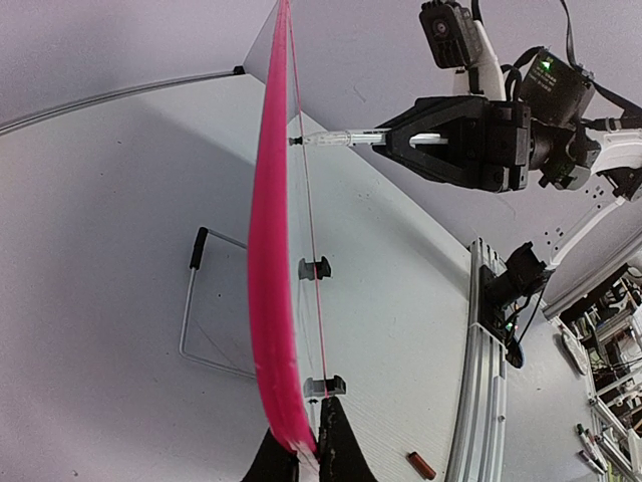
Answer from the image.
<question>closer one? the spot at pixel (x=86, y=240) / the spot at pixel (x=366, y=366)
Tell me briefly.</question>
<answer>Looks like the spot at pixel (x=86, y=240).</answer>
<question>Kindly provide the distance between the spot at pixel (x=86, y=240) and the spot at pixel (x=152, y=231). Tell me briefly.</question>
<answer>Straight line: 7.8 cm.</answer>
<question>I want to know how far the spot at pixel (x=541, y=262) is from the camera. Tell me briefly.</question>
<answer>Estimated at 52.7 cm.</answer>
<question>Let me know whether the spot at pixel (x=152, y=231) is farther from the camera than 50 cm.</question>
<answer>Nope.</answer>
<question>Can you tell how far the spot at pixel (x=412, y=77) is from the camera? Tell me briefly.</question>
<answer>68.2 cm, roughly.</answer>
<question>hey which is further back, the spot at pixel (x=17, y=238) or the spot at pixel (x=463, y=51)
Answer in a sentence.</question>
<answer>The spot at pixel (x=17, y=238) is farther.</answer>
